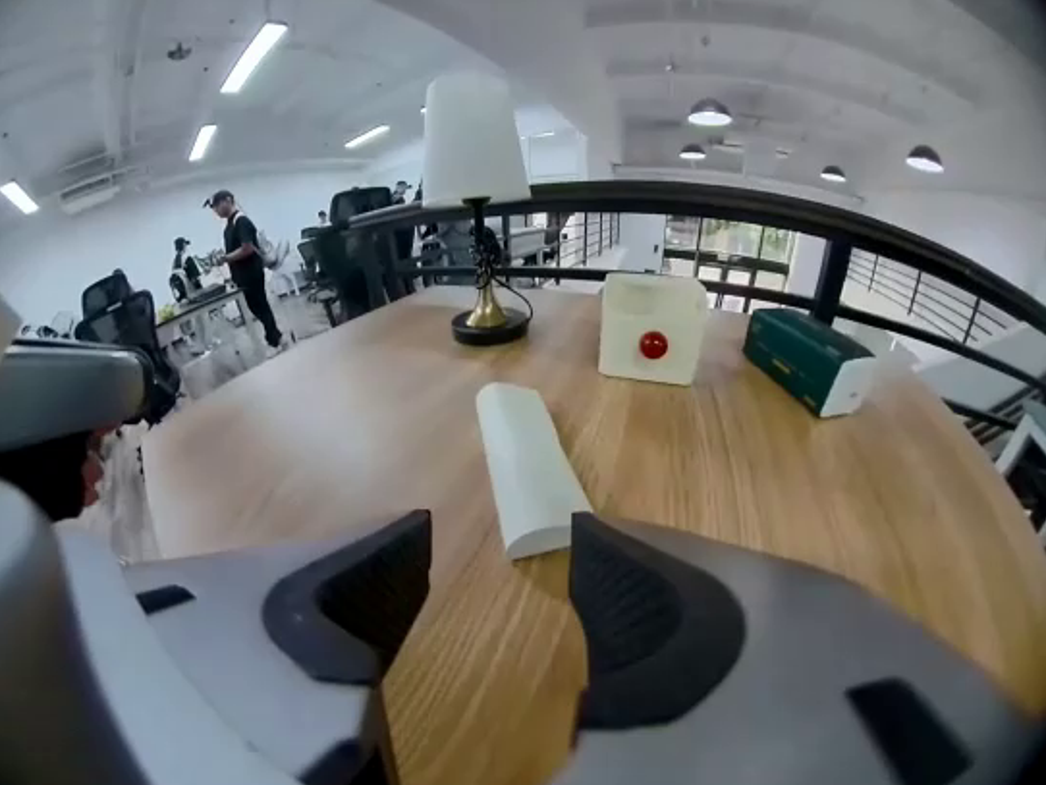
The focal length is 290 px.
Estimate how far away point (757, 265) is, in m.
3.734
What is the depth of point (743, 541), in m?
0.147
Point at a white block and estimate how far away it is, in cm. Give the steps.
Pixel: (525, 463)
Edges: (488, 474), (566, 459)
Apparent size = √((566 - 488)² + (474 - 459)²) = 79 px
True size ≈ 5.9 cm
Distance = focal length · true size / apparent size = 290 · 5.9 / 79 = 21.7 cm
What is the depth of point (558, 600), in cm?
14.2
